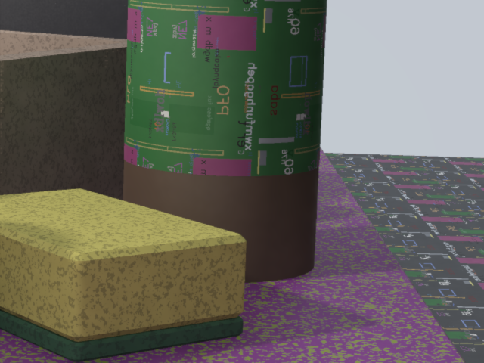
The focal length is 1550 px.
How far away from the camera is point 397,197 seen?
4393 mm

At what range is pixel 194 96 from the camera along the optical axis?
0.564m

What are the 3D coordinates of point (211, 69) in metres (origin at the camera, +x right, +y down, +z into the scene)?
(-0.011, -0.041, 0.562)

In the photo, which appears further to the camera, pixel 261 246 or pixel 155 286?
pixel 261 246

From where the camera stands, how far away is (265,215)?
0.574 meters

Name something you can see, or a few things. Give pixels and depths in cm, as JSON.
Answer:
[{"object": "sponge", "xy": [114, 276], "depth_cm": 46.5}]

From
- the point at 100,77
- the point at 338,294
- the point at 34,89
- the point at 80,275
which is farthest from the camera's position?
the point at 100,77

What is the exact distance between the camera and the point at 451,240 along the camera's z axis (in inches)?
149.16

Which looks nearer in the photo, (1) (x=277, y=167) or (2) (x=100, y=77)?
(1) (x=277, y=167)

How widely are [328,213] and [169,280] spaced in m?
0.254

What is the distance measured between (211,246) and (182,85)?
97 millimetres

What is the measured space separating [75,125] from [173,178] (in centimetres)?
10.4

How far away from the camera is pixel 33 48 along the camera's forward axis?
0.751 m

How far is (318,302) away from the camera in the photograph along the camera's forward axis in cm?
55.0

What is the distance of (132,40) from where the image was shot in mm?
583

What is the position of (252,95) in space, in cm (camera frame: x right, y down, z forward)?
(0.4, -3.1, 56.4)

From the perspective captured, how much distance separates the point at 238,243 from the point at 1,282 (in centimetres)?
7.6

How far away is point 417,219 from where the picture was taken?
159.59 inches
